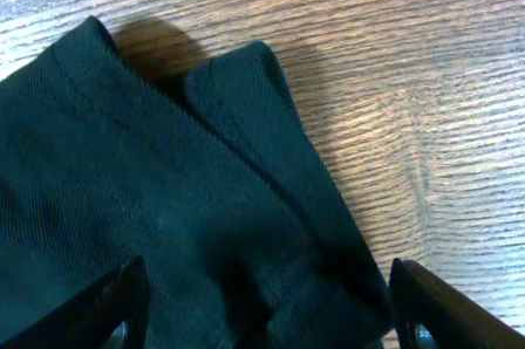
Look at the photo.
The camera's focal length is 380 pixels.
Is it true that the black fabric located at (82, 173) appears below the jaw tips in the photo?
no

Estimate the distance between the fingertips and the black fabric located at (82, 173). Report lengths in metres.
0.063

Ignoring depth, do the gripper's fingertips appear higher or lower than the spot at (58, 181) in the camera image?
lower

